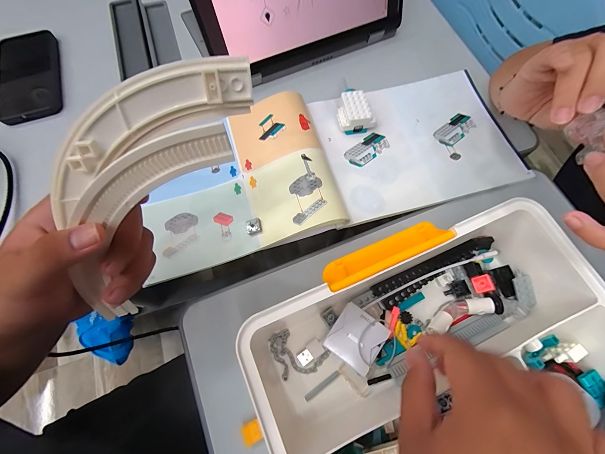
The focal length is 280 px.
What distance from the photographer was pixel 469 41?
24.31 inches

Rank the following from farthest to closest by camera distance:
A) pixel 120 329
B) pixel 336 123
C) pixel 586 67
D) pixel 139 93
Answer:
pixel 120 329 > pixel 336 123 > pixel 586 67 > pixel 139 93

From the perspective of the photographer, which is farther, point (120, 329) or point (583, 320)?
point (120, 329)

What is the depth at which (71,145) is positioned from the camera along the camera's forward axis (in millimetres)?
147

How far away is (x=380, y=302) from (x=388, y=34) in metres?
0.416

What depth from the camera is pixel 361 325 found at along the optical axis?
0.273 meters

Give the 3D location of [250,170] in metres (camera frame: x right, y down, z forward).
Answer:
(-0.063, -0.068, 0.342)

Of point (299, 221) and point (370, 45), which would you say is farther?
point (370, 45)

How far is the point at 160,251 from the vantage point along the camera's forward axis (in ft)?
1.035

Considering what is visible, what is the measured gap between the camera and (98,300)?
217 millimetres

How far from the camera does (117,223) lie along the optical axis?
175 millimetres

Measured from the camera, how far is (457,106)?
1.310 ft

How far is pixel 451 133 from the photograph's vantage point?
15.17 inches

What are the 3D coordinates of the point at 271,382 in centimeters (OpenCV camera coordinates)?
(-3.0, 15.0, 27.1)

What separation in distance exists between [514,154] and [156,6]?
0.608 m

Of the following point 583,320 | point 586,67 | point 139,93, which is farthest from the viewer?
point 583,320

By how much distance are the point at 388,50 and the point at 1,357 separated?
0.597m

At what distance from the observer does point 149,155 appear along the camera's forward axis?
152 mm

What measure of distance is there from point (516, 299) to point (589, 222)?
138 millimetres

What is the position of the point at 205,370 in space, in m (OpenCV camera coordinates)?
(-0.098, 0.145, 0.285)

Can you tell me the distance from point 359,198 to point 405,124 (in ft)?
0.439

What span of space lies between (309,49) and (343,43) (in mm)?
57

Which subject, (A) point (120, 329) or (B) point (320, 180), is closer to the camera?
(B) point (320, 180)
